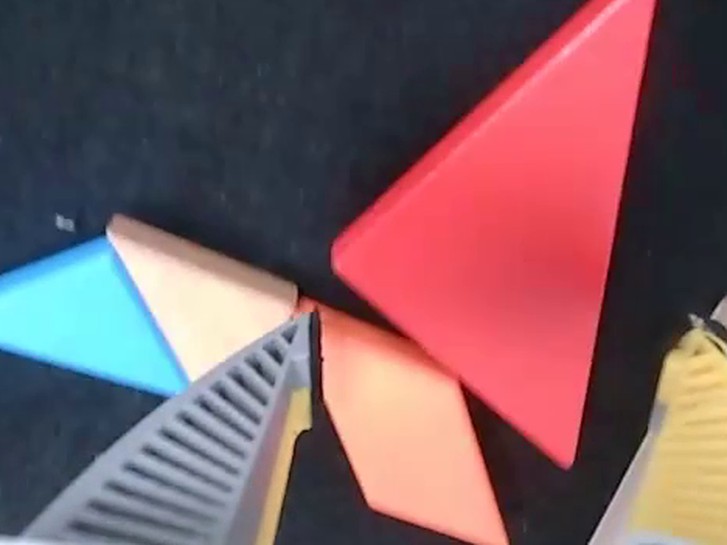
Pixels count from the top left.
> Can you tell how far the red triangle seen at (530, 222) is from the camera? Answer in a sentence.
Seen from the camera, the red triangle seen at (530, 222) lies at a depth of 4.5 inches.
> From the tan triangle seen at (196, 302), how far is the blue triangle seen at (56, 315)? Answer in a sentence.
The actual distance between the tan triangle seen at (196, 302) and the blue triangle seen at (56, 315) is close to 1.0 inches.
> What's the camera's distance to the point at (721, 384)? Answer in a sentence.
Measured from the camera, the point at (721, 384) is 4.1 inches away.
